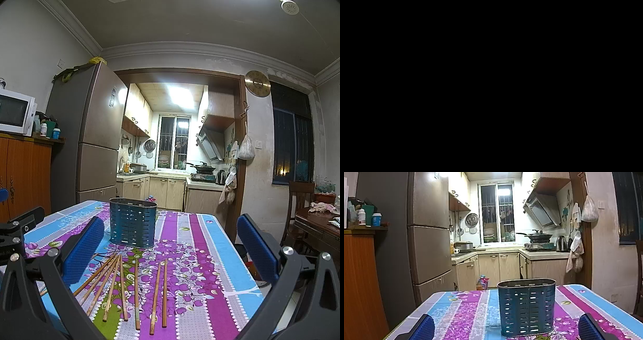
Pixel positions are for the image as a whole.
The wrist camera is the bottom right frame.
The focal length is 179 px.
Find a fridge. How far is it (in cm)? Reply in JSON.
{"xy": [410, 228], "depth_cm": 91.1}
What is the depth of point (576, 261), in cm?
166.4
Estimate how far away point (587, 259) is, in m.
1.62
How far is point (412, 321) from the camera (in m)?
0.53
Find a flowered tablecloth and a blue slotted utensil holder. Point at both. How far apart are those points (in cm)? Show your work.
Flowered tablecloth: pixel (459, 335), depth ≈ 46.0 cm
Blue slotted utensil holder: pixel (527, 307), depth ≈ 43.2 cm
Offset across the image ≈ 20.3 cm
Depth offset = 46.0 - 43.2 = 2.8 cm
Distance = √(offset across the image² + depth offset²) = √(20.3² + 2.8²) = 20.5 cm
